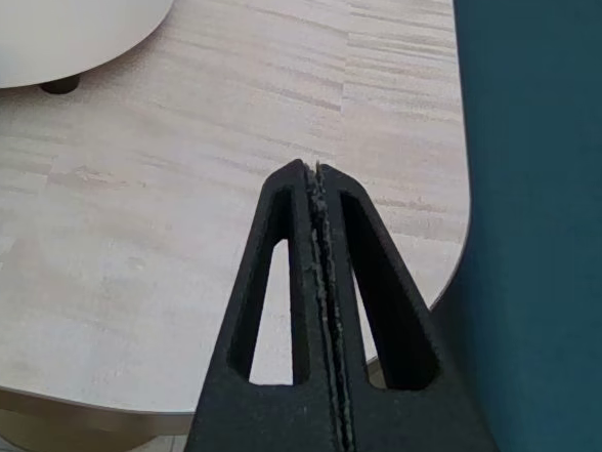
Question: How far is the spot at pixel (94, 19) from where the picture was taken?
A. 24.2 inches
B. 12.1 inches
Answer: B

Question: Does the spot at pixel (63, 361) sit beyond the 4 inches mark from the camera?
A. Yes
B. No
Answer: A

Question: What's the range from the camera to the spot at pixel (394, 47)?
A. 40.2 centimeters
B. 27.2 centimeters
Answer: A

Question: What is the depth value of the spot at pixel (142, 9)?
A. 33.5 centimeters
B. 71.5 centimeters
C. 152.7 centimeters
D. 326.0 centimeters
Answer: A

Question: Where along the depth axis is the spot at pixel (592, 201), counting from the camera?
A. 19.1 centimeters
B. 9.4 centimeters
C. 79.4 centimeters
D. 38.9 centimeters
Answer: C

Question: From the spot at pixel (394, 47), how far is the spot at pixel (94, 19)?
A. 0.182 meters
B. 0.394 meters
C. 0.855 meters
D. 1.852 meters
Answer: A

